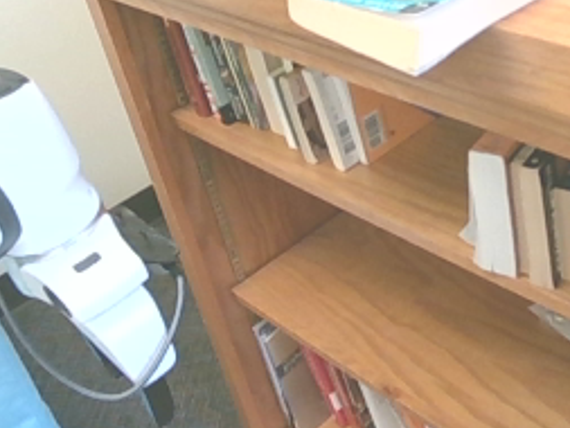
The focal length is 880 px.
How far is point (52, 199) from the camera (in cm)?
64.9
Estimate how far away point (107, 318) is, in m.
0.665
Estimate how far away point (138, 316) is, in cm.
67.4
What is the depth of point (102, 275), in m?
0.664
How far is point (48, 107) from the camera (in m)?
0.641
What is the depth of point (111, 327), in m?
0.664
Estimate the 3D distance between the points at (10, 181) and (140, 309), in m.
0.138
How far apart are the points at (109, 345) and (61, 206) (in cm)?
11.1
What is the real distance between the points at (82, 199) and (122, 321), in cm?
9.9
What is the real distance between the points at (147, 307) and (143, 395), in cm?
11.5
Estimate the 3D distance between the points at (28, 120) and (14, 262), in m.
0.122
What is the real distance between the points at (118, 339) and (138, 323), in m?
0.018
